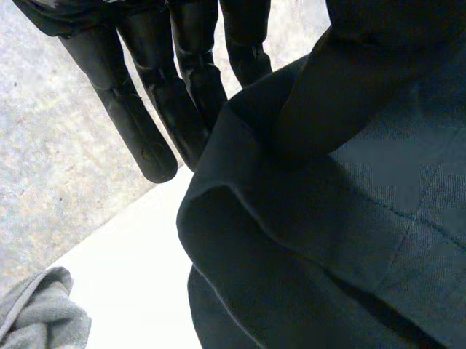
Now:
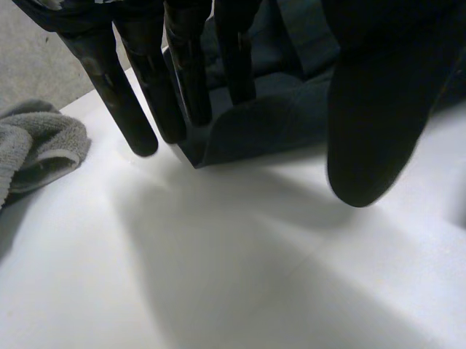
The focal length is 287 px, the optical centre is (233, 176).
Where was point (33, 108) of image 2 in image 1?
[48, 280]
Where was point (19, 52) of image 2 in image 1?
[38, 214]
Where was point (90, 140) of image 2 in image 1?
[91, 319]
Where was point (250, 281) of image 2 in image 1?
out of view
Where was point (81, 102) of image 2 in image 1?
[87, 249]
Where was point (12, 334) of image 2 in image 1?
out of view
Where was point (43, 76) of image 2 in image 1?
[56, 228]
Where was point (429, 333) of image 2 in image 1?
out of view
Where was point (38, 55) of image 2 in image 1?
[53, 213]
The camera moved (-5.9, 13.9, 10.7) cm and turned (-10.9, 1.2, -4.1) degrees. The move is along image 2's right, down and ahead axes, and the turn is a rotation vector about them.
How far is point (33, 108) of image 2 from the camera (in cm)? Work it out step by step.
In image 1: (48, 280)
Lens distortion: small
Without the rotation = (48, 280) rotated by (10.9, -1.2, 4.1) degrees = (43, 210)
Shift in y = 210 − 108 = 102 px
Pixels from centre = 210 − 176 = 34 px
Depth = (focal length × move down − pixels from centre × move ahead) / shift = (287 × 13.9 − 34 × 10.7) / 102 = (3989.3 − 363.8) / 102 = 3625.5 / 102 = 35.5 cm
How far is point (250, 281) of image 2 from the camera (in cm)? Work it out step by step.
In image 1: out of view, so can't triangulate
Depth by eye ≈ 10.9 cm
